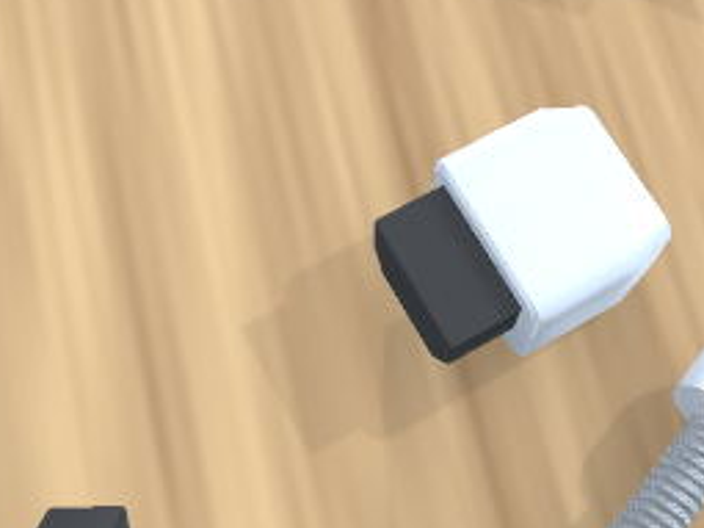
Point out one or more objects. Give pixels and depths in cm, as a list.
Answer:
- plug [520,236]: 13.8 cm

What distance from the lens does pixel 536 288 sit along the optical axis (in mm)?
136

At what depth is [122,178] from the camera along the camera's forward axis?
0.161 meters

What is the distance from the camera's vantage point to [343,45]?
0.552ft

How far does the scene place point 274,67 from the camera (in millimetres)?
167

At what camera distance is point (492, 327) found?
0.138m

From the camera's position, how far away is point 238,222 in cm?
15.9

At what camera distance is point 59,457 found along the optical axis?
0.485 ft
